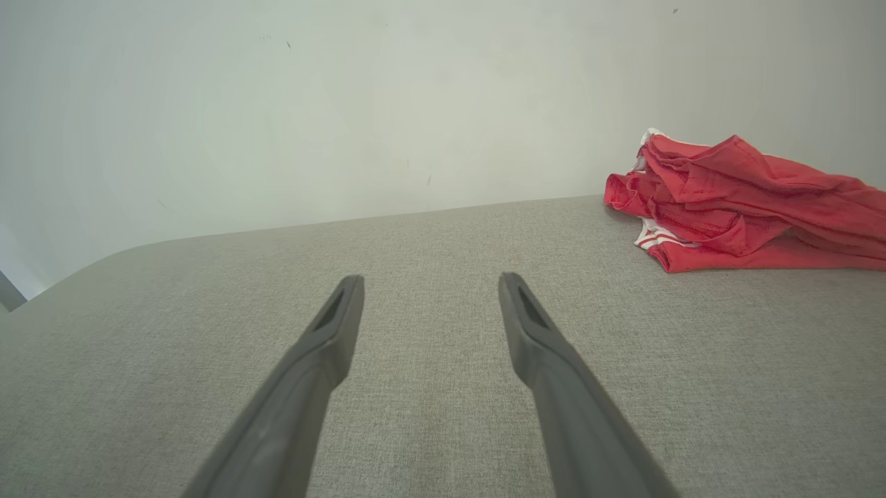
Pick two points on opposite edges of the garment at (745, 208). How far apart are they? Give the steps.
Physical size: about 9.6 cm
Endpoints: (745, 141), (745, 268)
Apparent size = 268 - 141 = 127 px
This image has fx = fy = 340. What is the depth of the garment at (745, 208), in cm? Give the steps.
Distance from the camera = focal length * physical size / apparent size = 340 * 9.6 / 127 = 25.7 cm
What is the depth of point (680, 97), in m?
0.53
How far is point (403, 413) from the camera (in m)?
0.20
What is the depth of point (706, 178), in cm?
26.3
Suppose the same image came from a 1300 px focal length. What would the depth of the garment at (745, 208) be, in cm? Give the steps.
Distance from the camera = focal length * physical size / apparent size = 1300 * 9.6 / 127 = 98.3 cm
